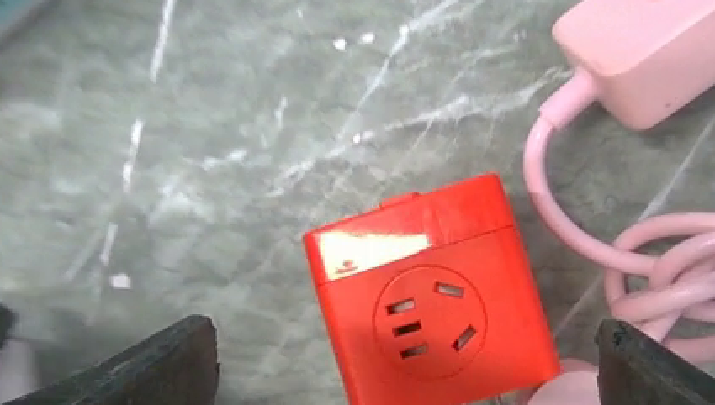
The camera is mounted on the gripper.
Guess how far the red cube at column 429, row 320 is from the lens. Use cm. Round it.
20 cm
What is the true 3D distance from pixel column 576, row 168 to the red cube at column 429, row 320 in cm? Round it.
9 cm
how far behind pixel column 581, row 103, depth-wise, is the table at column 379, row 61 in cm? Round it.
4 cm
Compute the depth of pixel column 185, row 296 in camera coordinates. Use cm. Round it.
28 cm
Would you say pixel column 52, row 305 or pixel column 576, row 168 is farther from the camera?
pixel column 52, row 305
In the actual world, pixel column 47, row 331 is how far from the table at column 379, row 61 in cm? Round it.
16 cm
